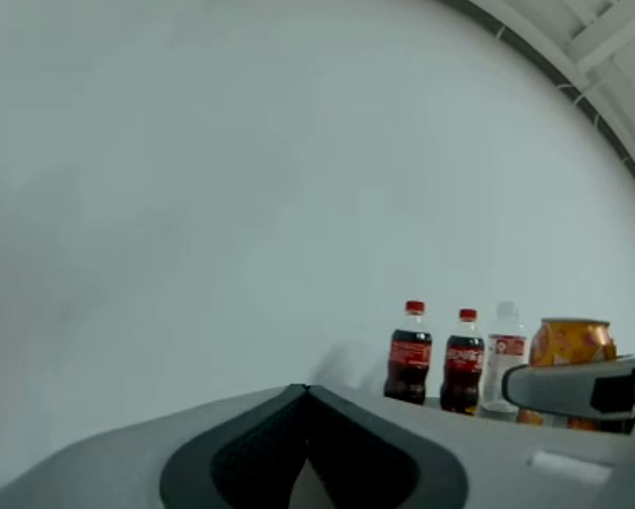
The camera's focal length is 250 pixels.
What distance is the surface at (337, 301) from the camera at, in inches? Approximately 17.9 in.
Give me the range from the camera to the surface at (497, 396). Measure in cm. Approximately 32.0 cm.
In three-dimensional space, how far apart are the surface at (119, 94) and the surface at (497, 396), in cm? Approximately 92.8 cm.
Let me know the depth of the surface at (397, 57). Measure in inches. Approximately 26.2 in.
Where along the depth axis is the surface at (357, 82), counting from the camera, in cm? Approximately 58.9 cm.
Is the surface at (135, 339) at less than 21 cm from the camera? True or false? False.
